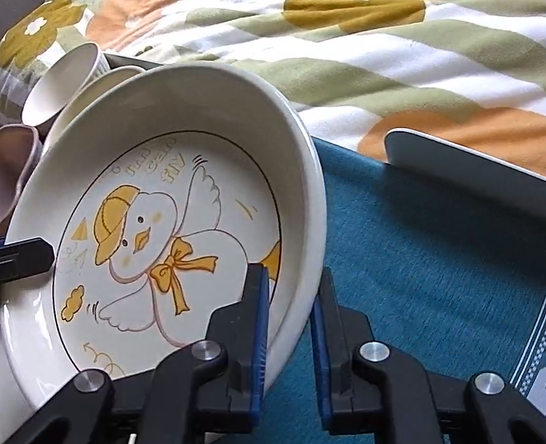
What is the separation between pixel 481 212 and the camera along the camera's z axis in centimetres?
17.7

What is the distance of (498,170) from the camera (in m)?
0.156

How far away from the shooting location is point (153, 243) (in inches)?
6.32

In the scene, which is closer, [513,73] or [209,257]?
[209,257]

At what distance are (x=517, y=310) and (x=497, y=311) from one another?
1.1 cm

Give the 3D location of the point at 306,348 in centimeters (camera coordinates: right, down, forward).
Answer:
(1.7, 6.6, 18.9)

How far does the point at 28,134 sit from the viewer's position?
296 mm

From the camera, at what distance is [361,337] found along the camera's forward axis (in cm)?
8.7

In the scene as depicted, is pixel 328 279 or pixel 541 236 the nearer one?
pixel 328 279

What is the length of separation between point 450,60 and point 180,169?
1.301 feet

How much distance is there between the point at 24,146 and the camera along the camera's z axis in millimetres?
317

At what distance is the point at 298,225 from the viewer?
0.424 ft

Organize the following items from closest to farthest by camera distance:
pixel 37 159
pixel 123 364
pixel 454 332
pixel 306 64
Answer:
pixel 123 364
pixel 454 332
pixel 37 159
pixel 306 64

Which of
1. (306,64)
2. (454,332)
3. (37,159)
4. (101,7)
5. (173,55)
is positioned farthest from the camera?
(101,7)

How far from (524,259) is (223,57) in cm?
55.7

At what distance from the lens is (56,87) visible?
0.346 m

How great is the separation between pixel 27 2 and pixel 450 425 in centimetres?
143.0

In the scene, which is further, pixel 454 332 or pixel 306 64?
pixel 306 64

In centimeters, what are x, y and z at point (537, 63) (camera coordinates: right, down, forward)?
(34.3, -19.7, 37.0)

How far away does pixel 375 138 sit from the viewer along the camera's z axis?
419 mm

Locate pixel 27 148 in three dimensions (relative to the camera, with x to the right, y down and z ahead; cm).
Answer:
(-24.6, -6.7, 31.5)

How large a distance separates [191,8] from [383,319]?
764mm

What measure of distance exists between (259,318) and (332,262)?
0.114m
